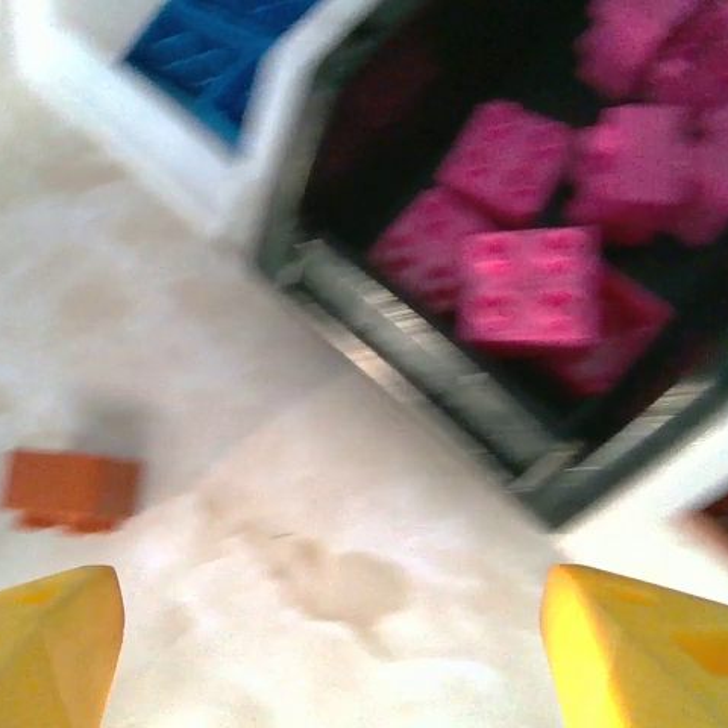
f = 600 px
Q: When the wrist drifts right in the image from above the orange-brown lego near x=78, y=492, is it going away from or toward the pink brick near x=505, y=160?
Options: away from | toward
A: toward
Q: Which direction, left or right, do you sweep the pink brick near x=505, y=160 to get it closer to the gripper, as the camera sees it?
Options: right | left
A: left
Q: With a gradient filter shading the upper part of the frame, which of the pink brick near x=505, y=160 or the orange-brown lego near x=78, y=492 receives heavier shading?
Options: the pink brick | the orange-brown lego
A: the pink brick
